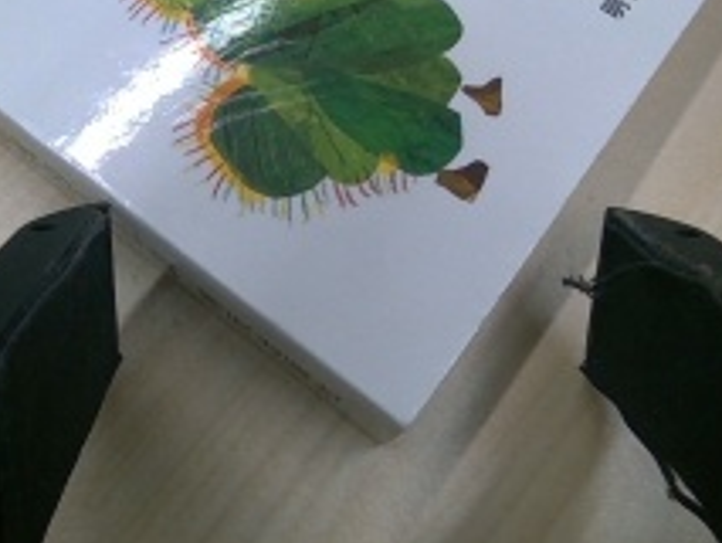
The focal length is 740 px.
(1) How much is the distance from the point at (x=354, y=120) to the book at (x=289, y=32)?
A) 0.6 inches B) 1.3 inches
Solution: A) 0.6 inches
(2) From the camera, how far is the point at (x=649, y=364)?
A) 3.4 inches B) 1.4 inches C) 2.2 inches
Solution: A) 3.4 inches
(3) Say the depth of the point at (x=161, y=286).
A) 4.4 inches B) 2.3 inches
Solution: A) 4.4 inches
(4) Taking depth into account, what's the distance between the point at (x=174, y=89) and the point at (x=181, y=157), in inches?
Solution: 0.4 inches
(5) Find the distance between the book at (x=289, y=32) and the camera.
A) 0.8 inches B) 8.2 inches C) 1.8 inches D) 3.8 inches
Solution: D) 3.8 inches
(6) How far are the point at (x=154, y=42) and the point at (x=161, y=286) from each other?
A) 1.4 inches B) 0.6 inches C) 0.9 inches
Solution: A) 1.4 inches
